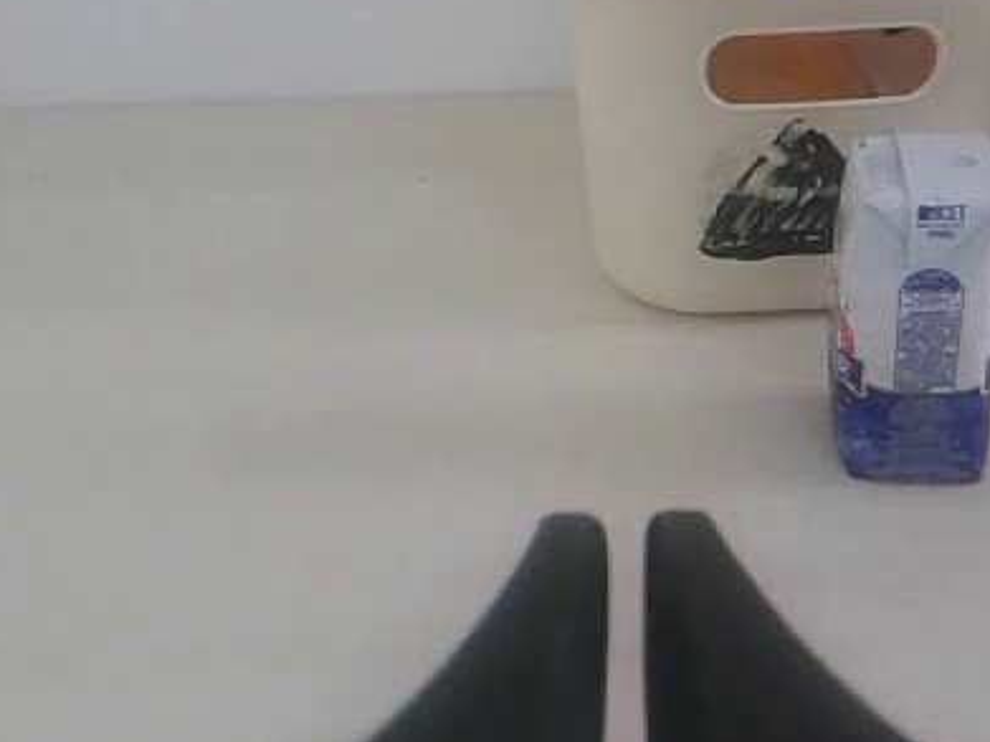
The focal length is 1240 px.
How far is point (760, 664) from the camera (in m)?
0.09
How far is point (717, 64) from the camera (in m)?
0.46
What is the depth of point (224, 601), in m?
0.37
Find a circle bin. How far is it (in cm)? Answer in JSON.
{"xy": [712, 186], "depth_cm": 44.7}
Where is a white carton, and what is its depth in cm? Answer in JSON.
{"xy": [925, 211], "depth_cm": 34.6}
